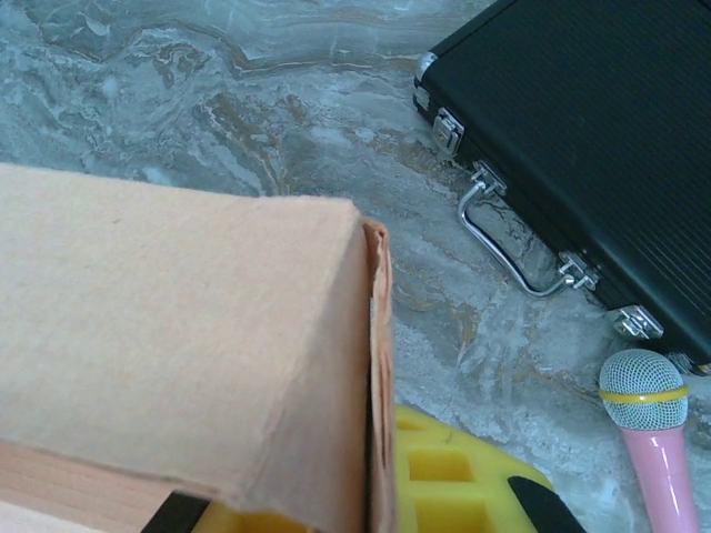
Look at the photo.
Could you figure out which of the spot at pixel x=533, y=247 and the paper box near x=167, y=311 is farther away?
the spot at pixel x=533, y=247
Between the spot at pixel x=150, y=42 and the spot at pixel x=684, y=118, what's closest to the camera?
the spot at pixel x=684, y=118
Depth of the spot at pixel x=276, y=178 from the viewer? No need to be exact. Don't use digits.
thirty-eight centimetres
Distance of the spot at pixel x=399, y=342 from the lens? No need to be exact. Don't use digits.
thirty-four centimetres
